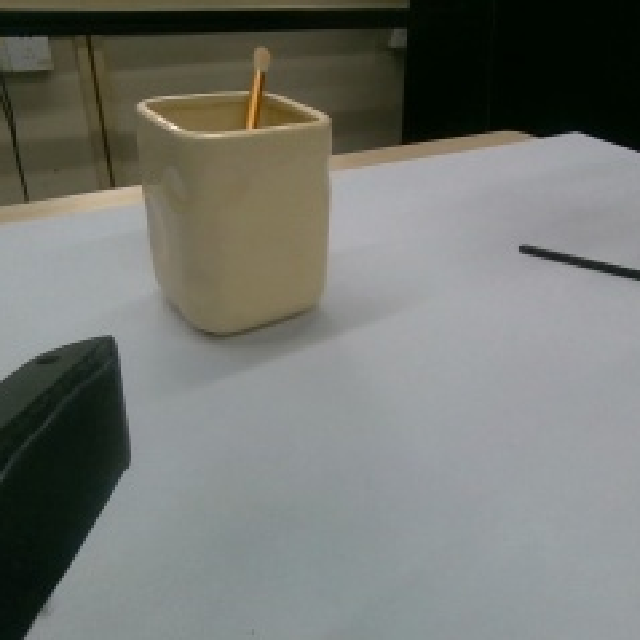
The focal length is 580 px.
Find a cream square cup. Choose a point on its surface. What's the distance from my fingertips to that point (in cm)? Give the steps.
Where the fingertips would meet: pixel (397, 352), depth ≈ 11.2 cm
Cream square cup: pixel (234, 178), depth ≈ 26.4 cm
Forward = object depth - fingertip depth = 26.4 - 11.2 = 15.2 cm
Right of the fingertips ≈ -6.0 cm
Down from the fingertips ≈ -7.0 cm
Straight-line distance = sqrt(forward^2 + right^2 + down^2) = sqrt(15.2^2 + (-6.0)^2 + (-7.0)^2) = 17.8 cm
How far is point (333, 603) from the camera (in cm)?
19.0
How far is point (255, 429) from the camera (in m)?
0.257
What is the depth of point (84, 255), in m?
0.387
